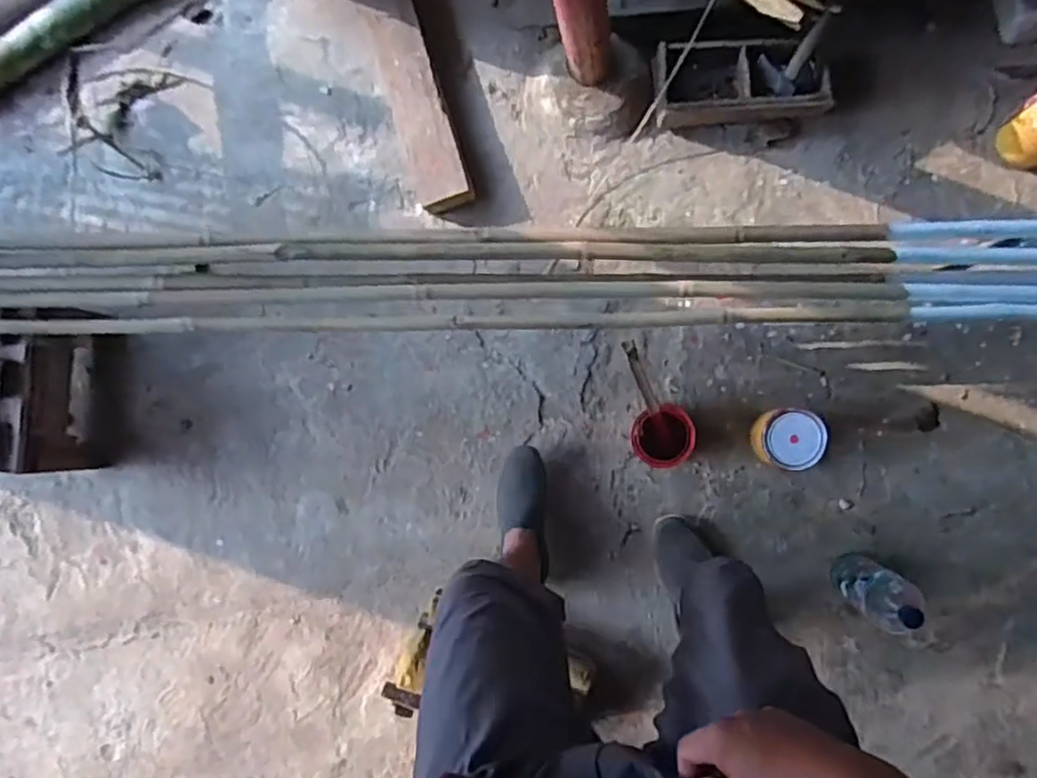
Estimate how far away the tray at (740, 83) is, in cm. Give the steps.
Edge pixels: (655, 87), (830, 80)
True span ~ 30.6 cm
Span in the image = sqrt((830 - 655)**2 + (87 - 80)**2) = 175 px
Focal length ~ 680 px
Distance = focal length * true span / span in the image = 680 * 30.6 / 175 = 118.9 cm
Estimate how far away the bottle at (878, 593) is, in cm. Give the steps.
Edge pixels: (832, 565), (926, 622)
True span ~ 18.4 cm
Span in the image = sqrt((926 - 832)**2 + (622 - 565)**2) = 110 px
Distance = focal length * true span / span in the image = 680 * 18.4 / 110 = 113.7 cm
